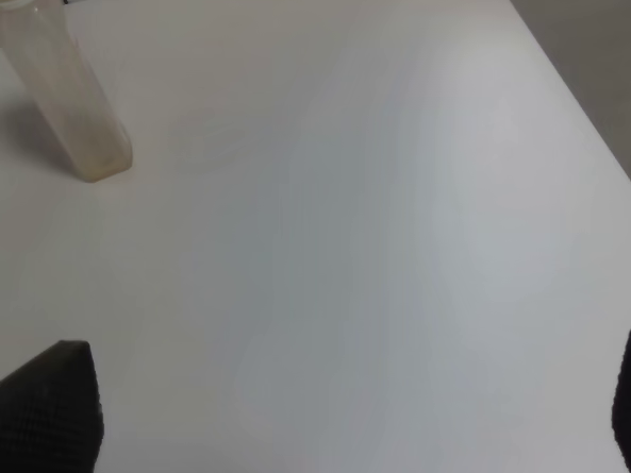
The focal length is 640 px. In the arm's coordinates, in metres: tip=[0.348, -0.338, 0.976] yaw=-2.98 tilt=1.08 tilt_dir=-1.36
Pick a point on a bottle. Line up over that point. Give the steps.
Bottle: at (66, 97)
Where the gripper would land: below the picture
Offset right in the picture ≈ -0.200 m
Offset up in the picture ≈ 0.296 m
Picture right, in the arm's axes = (cos(yaw), sin(yaw)) = (cos(-2.98), sin(-2.98)) = (-0.987, -0.161)
Picture up, in the arm's axes = (-sin(yaw), cos(yaw)) = (0.161, -0.987)
Move = offset right × picture right + offset up × picture up = -0.200 × (-0.987, -0.161) + 0.296 × (0.161, -0.987) = (0.245, -0.260) m
Target = tip + move = (0.348, -0.338) + (0.245, -0.260) = (0.593, -0.598) m
Length of the move = √(0.245² + (-0.260)²) = 0.357 m
Lined up before moving (within 0.02 m)? 0.357 ≥ 0.02, so no
